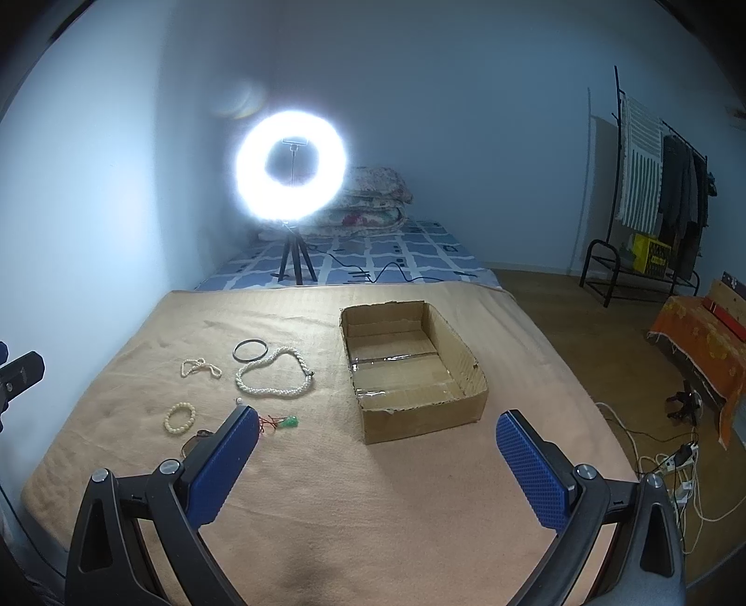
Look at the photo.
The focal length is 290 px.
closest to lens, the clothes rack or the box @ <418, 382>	the box
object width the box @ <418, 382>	19 cm
